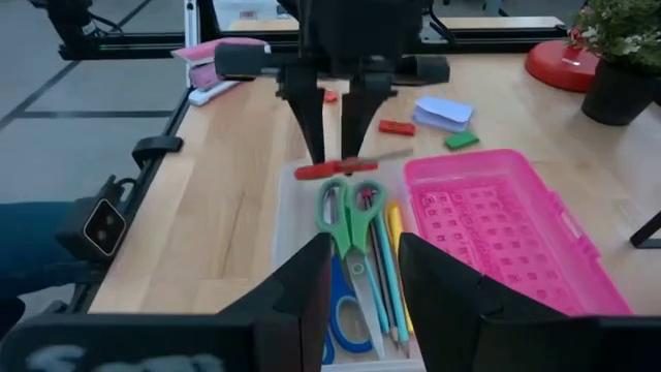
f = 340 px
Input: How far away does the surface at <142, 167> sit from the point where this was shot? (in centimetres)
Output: 42.5
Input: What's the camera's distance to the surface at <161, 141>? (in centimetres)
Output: 43.8
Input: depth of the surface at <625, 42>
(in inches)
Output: 14.6
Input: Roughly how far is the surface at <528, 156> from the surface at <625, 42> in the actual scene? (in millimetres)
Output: 154
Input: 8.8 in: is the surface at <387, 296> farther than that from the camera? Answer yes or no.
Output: yes
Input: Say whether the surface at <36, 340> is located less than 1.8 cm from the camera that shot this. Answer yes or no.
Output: no
